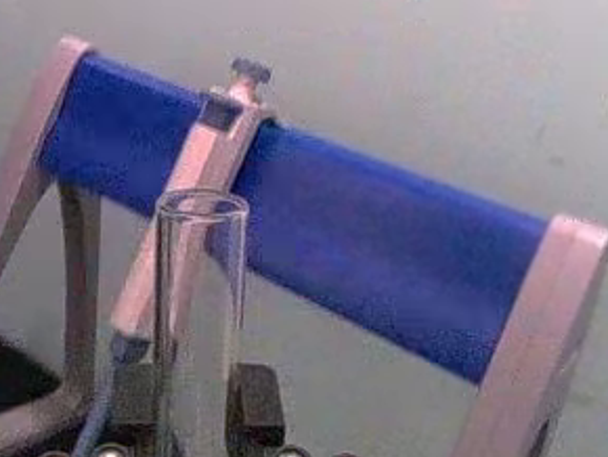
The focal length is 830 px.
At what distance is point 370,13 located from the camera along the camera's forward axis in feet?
1.556

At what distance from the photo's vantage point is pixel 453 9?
45.1 centimetres

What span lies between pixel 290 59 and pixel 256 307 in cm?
15.8

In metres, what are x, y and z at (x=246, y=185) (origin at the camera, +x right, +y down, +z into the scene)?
(-0.027, -0.020, 0.390)

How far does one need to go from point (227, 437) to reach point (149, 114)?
0.966 ft

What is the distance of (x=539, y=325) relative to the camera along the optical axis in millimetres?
328

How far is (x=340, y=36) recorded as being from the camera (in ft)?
1.592

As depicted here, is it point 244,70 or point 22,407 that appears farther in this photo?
point 22,407

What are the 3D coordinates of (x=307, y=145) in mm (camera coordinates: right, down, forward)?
(1, -38, 383)

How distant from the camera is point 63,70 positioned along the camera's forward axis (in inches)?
17.35

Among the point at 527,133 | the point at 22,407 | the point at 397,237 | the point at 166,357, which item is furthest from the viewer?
the point at 22,407

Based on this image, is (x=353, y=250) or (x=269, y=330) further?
(x=269, y=330)

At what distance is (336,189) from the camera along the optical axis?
0.374m

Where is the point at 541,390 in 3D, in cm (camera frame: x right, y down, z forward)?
(8.4, 5.7, 32.6)

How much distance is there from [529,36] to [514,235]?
0.143m

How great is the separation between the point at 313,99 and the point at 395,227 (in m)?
0.162

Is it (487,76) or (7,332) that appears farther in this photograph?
(7,332)

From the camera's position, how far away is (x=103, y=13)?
56.7 cm

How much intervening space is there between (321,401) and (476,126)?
0.192m

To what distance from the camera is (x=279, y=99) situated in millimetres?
512

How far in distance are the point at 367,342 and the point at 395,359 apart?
18mm

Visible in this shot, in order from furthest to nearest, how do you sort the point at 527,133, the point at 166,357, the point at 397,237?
1. the point at 527,133
2. the point at 397,237
3. the point at 166,357

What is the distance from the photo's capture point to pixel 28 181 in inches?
17.60
